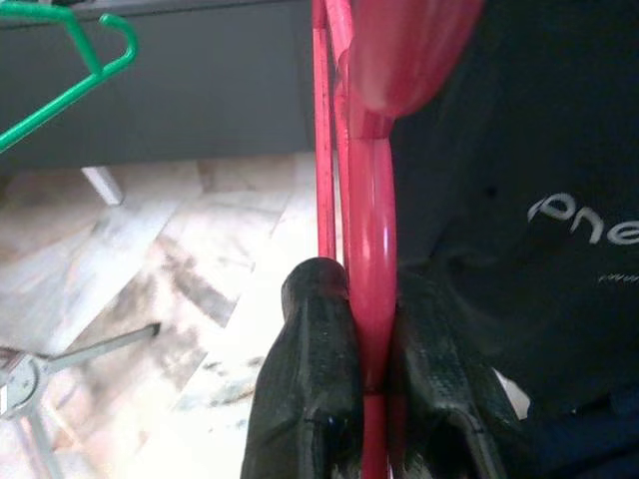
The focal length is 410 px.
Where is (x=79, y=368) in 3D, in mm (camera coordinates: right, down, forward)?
(-526, 281, 875)

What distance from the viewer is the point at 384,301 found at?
0.070 m

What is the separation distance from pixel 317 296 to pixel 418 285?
0.063 feet

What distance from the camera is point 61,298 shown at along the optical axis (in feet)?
3.226

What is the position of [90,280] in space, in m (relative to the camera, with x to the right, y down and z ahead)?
(-0.579, 0.105, 1.008)

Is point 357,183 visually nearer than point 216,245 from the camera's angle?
Yes

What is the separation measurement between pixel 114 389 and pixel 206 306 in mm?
247

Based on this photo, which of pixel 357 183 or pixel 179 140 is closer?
pixel 357 183

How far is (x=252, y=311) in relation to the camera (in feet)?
3.007

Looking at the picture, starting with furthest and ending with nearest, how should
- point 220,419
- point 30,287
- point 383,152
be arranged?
point 30,287
point 220,419
point 383,152

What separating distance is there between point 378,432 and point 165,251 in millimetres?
1052

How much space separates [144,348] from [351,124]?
3.107 ft

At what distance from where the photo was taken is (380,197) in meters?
0.068

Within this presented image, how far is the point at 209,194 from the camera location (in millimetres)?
1153

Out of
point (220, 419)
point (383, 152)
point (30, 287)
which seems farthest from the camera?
point (30, 287)

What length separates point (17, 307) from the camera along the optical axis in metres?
0.980

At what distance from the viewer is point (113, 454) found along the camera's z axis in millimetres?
770

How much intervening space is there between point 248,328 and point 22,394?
0.426m

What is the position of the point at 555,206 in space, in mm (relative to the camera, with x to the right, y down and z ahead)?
(162, -23, 282)

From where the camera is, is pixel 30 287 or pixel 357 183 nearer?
pixel 357 183

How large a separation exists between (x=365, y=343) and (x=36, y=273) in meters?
1.219

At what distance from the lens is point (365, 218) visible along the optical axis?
2.71 inches

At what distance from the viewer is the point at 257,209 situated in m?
1.101
